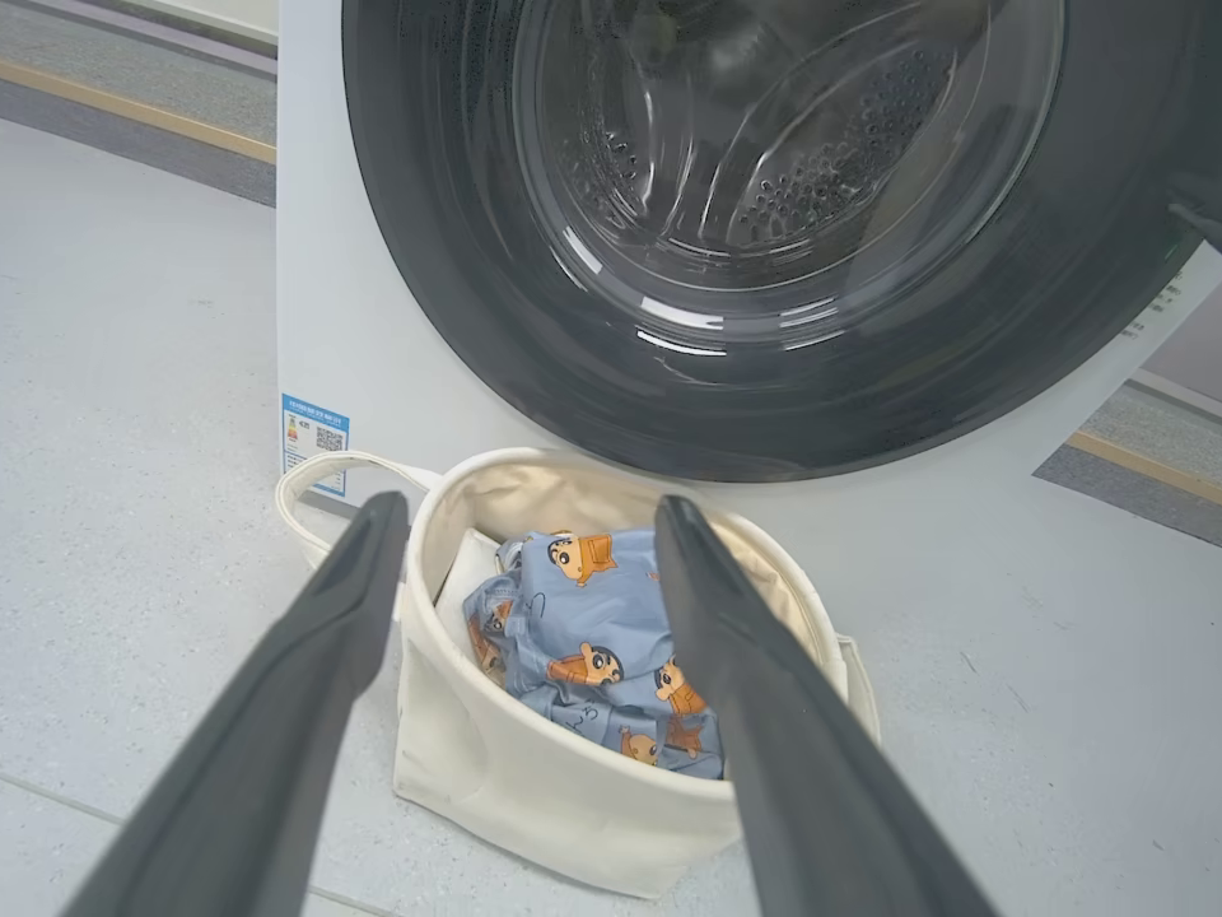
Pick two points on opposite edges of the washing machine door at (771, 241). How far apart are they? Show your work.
Physical size ≈ 46.7 cm
Edge pixels: (386, 241), (1197, 241)
Size in the image = 1197 − 386 = 811 px
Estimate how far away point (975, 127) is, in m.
0.35
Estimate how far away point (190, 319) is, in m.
0.88
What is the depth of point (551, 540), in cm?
48.5
